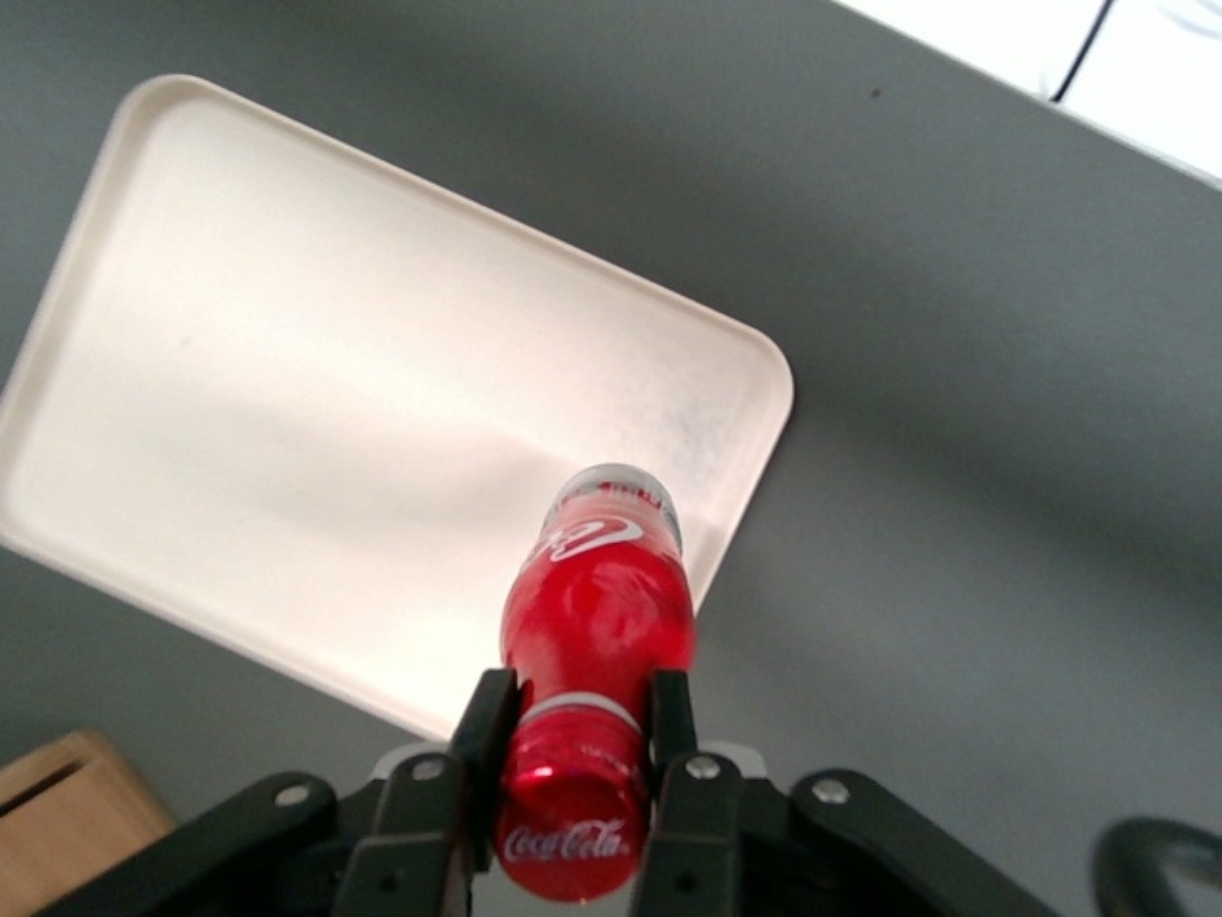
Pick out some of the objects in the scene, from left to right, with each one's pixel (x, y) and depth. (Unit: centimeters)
wooden box: [73, 809]; 36.7 cm
white plastic tray: [291, 398]; 38.8 cm

